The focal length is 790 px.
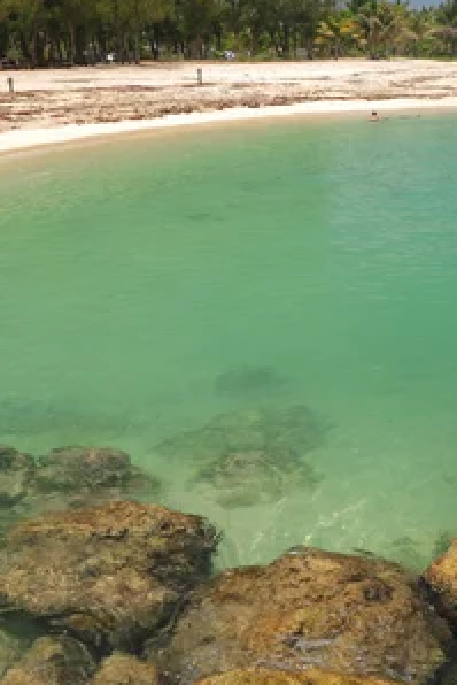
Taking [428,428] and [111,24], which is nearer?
[428,428]

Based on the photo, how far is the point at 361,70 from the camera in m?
70.6

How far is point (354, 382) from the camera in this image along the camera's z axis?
39.4 ft

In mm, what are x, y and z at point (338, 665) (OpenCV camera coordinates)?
(849, 2479, 5916)

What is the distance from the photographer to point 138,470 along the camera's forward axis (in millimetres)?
9782

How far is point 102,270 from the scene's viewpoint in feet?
60.1

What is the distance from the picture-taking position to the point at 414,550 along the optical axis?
7.97 meters

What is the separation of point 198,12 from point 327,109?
32902 millimetres

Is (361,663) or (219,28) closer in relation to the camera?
(361,663)

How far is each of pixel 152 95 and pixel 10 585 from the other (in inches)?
1733

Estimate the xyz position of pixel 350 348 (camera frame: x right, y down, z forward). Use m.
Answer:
(2.10, 0.11, 13.36)

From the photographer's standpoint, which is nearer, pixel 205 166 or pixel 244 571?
pixel 244 571

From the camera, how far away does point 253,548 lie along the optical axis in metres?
8.20

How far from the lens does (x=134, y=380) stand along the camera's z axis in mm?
12530

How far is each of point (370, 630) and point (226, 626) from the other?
1.23m

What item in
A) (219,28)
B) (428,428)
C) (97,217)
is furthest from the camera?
(219,28)

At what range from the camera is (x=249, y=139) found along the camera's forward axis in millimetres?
37564

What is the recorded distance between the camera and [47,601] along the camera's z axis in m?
7.07

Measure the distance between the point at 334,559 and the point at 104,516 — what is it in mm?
2354

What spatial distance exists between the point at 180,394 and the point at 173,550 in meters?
4.47

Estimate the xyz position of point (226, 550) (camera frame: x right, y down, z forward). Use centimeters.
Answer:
(-1, 217, 817)

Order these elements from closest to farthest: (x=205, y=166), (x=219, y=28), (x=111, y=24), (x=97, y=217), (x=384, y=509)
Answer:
(x=384, y=509), (x=97, y=217), (x=205, y=166), (x=111, y=24), (x=219, y=28)

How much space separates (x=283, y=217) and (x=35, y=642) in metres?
17.6
